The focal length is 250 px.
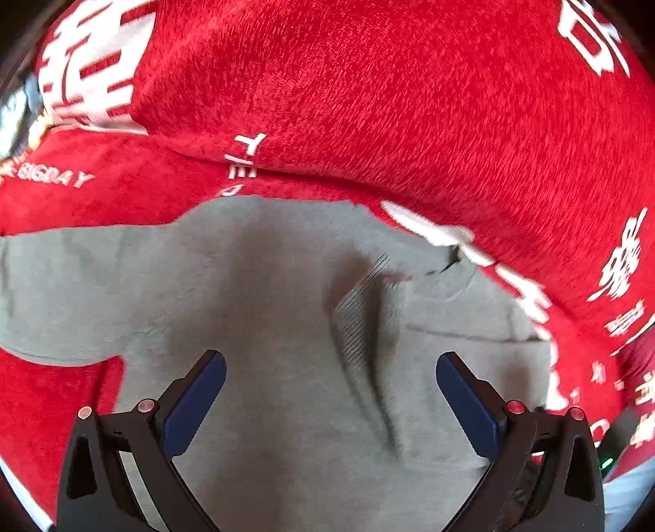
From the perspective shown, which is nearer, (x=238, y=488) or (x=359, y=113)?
(x=238, y=488)

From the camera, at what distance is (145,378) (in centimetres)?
13.1

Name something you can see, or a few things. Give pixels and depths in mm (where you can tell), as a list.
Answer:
- small grey knit sweater [266,311]: 177 mm
- patterned pale cloth [16,111]

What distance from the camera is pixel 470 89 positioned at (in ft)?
0.44

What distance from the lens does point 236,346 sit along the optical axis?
6.28 inches

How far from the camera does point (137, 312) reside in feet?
0.49

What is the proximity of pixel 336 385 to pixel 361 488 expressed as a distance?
8.0 centimetres

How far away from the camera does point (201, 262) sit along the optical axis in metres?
0.18

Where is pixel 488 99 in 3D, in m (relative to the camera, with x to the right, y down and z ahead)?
(0.129, -0.146, 0.135)

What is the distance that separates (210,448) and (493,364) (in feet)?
0.85

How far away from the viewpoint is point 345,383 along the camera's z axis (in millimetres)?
163

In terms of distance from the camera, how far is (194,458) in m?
0.11

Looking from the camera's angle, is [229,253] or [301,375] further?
[229,253]

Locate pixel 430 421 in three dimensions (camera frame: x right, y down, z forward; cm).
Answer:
(7.8, 11.0, 16.3)

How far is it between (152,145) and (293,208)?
0.660 ft

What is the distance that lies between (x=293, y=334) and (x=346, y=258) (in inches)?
3.16

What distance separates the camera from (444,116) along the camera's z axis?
15.4 centimetres

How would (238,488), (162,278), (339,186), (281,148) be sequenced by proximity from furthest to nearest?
(339,186) > (281,148) > (162,278) > (238,488)
